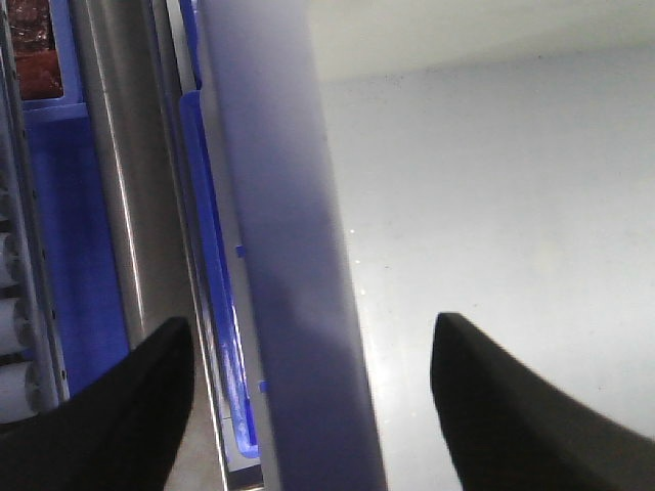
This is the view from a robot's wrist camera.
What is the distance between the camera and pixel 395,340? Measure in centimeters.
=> Roughly 29.3 centimeters.
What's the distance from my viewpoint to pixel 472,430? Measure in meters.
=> Pixel 472,430 sits about 0.096 meters away.
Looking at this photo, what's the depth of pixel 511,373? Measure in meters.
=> About 0.089 meters.
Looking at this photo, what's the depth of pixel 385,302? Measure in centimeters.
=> It's roughly 29.3 centimeters from the lens.
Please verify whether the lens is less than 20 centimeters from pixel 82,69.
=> No.
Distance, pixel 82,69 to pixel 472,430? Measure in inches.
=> The distance is about 10.4 inches.
